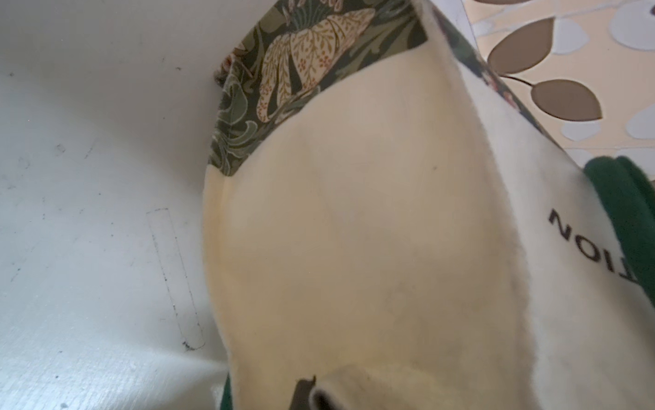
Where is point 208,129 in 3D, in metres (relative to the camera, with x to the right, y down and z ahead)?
(-0.074, -0.043, 0.192)

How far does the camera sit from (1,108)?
0.428 ft

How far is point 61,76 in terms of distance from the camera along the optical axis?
14.3 centimetres

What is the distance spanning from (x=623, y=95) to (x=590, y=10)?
145 millimetres

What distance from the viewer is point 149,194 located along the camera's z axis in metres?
0.172

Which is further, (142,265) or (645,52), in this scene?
(645,52)

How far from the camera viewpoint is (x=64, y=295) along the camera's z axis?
0.485 feet

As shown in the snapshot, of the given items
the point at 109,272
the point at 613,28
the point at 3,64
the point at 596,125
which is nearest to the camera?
the point at 3,64

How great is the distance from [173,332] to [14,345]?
0.232 ft

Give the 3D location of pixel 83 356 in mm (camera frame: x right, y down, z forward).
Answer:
(-127, 74, 154)

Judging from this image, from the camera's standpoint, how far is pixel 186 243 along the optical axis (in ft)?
0.613

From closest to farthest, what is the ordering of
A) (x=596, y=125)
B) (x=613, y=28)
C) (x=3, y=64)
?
(x=3, y=64) < (x=613, y=28) < (x=596, y=125)

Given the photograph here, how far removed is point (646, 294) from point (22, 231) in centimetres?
25.7

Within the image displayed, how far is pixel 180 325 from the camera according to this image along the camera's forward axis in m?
0.188

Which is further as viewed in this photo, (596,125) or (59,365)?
(596,125)

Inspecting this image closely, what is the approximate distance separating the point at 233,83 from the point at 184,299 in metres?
0.124

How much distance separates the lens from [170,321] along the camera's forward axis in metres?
0.183

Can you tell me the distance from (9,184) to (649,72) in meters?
0.640

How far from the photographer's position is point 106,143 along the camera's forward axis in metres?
0.156

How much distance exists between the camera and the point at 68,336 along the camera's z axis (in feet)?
0.492

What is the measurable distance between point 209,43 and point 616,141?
0.639 metres

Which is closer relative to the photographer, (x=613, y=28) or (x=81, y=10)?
(x=81, y=10)

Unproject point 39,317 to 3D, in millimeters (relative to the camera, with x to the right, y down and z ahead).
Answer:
(-137, 50, 142)
